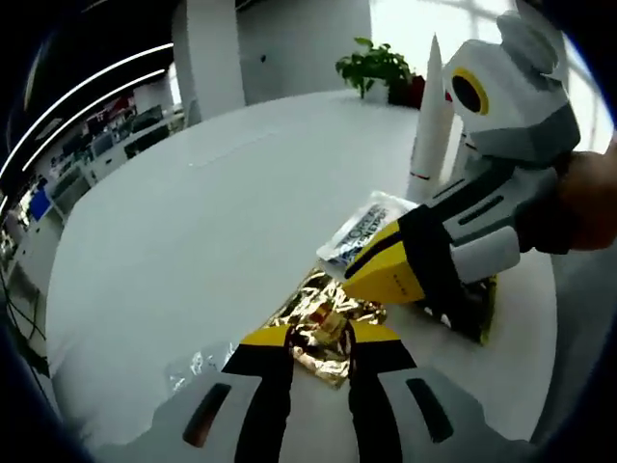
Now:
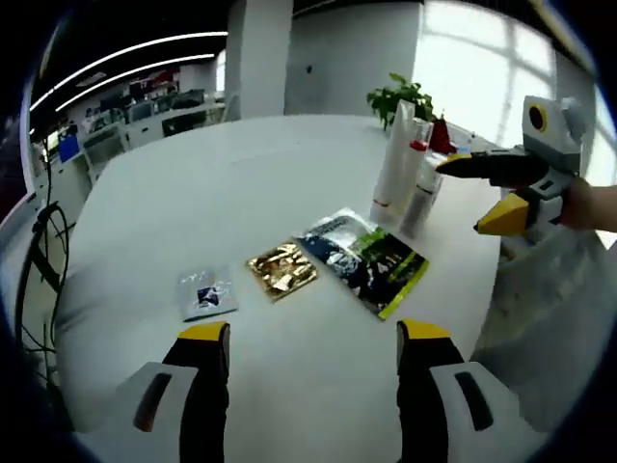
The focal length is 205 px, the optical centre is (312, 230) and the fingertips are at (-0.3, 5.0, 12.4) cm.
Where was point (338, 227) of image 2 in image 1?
[380, 223]
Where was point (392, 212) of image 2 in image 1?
[433, 186]
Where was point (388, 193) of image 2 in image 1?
[431, 162]
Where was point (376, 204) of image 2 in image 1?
[415, 178]
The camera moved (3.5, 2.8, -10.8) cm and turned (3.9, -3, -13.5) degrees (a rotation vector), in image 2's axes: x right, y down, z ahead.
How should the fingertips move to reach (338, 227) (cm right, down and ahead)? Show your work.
In image 1: (380, 223)
Lens distortion: small
With the camera's turn undone = (380, 223) rotated by (-3.9, 3, 13.5) degrees = (390, 255)
Parallax in x = 390 − 338 = 52 px
Pixels from centre = 390 − 312 = 78 px
Depth = (focal length × move right − pixels from centre × move ahead) ÷ parallax = (205 × 3.5 − 78 × (-10.8)) ÷ 52 = (717.5 − (-842.4)) ÷ 52 = 1559.9 ÷ 52 = 30.0 cm
Right of the camera = (x − centre x) × depth ÷ focal length = (338 − 312) × 30.0 ÷ 205 = 3.8 cm
Down from the camera = (y − centre y) × depth ÷ focal length = (227 − 230) × 30.0 ÷ 205 = -0.4 cm
From the fingertips = (right, down, depth) − fingertips = (3.8, -0.4, 30.0) − (-0.3, 5.0, 12.4) = (4.1, -5.4, 17.6) cm
Is that point where the fingertips would close? no
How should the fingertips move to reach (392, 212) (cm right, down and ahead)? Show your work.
In image 1: (433, 186)
Lens distortion: too large to triangulate
Depth by eye ≈ 31.8 cm
Right of the camera ≈ 13.2 cm
Down from the camera ≈ -2.9 cm
From the fingertips = (right, down, depth) − fingertips = (13.2, -2.9, 31.8) − (-0.3, 5.0, 12.4) = (13.5, -7.9, 19.4) cm
Is that point where the fingertips would close? no
